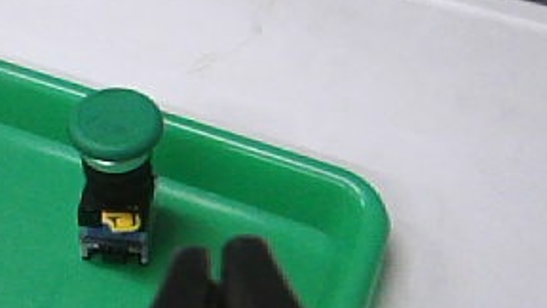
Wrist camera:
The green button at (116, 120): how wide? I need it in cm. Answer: 3.6 centimeters
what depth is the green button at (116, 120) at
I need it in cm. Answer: 37.5 centimeters
